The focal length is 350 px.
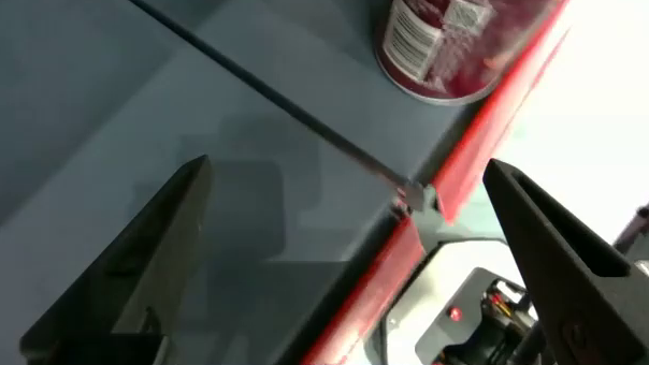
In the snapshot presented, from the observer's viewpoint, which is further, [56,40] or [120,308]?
[56,40]

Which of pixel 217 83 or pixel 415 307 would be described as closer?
pixel 217 83

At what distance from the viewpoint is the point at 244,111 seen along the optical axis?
0.176 meters

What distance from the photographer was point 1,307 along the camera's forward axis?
14.9 centimetres

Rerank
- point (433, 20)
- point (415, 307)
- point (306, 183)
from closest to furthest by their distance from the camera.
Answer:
point (433, 20) < point (306, 183) < point (415, 307)

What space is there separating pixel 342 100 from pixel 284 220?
0.066m

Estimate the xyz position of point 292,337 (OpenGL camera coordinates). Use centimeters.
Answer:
(-1.3, -6.4, -14.7)

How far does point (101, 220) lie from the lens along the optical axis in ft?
0.524

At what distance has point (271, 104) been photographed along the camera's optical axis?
0.177m

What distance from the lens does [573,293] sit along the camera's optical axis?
0.085 m

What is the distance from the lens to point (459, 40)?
0.140 meters

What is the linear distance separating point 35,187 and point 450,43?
0.195 m

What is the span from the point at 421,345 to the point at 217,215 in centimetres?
78.1

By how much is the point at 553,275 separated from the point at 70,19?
9.68 inches

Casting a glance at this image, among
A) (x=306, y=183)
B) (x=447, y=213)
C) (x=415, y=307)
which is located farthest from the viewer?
(x=415, y=307)

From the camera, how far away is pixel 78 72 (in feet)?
0.595

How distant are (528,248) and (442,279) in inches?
31.49

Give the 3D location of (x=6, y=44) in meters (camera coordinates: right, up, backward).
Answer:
(-0.166, 0.072, -0.185)

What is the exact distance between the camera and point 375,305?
0.169 metres

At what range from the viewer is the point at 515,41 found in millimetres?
146

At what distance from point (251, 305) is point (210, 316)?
0.059ft

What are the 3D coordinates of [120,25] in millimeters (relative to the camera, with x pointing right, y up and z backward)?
(-109, 84, -190)

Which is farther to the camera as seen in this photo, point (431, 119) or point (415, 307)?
point (415, 307)
